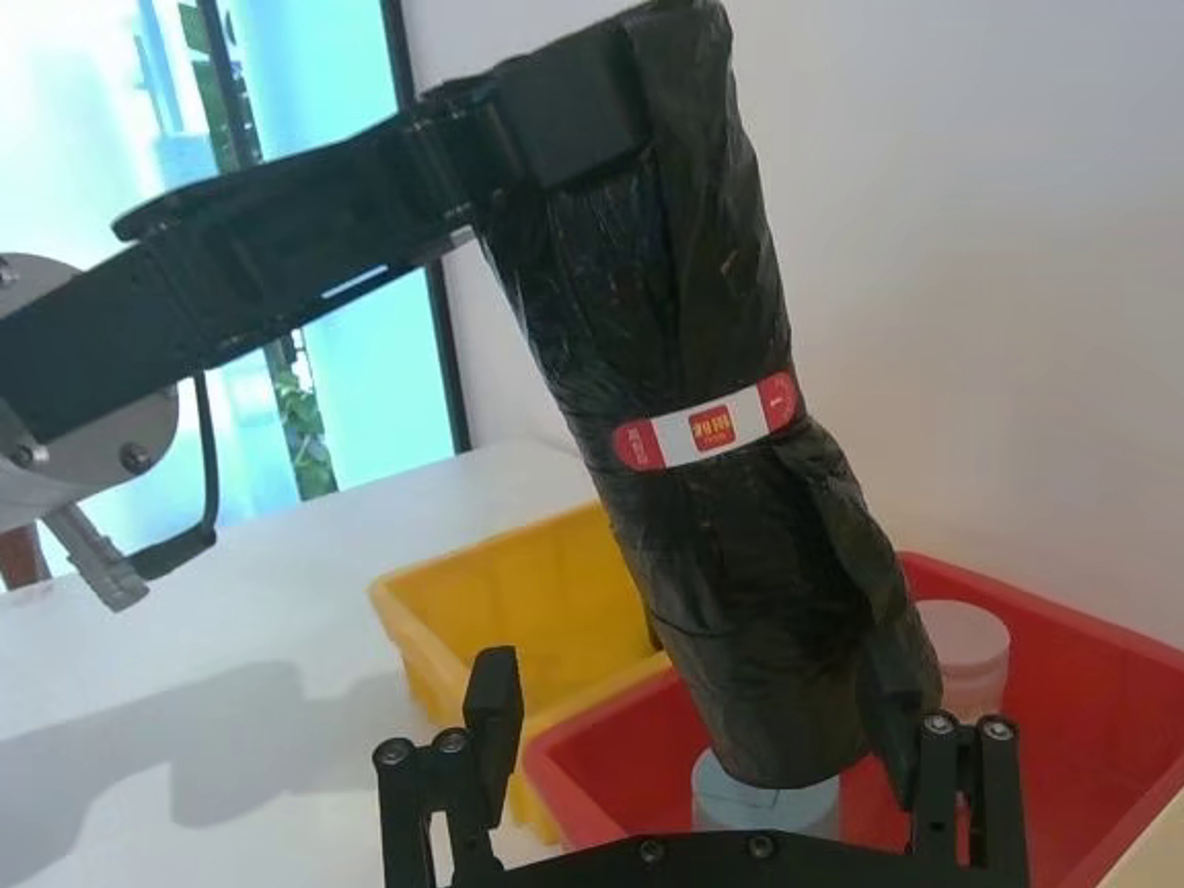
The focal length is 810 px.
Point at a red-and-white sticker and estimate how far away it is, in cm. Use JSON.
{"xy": [736, 420], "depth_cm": 15.6}
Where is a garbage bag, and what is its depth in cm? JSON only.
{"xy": [642, 278], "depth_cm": 14.0}
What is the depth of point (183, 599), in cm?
58.5
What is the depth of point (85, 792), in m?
0.414
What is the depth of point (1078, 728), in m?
0.369
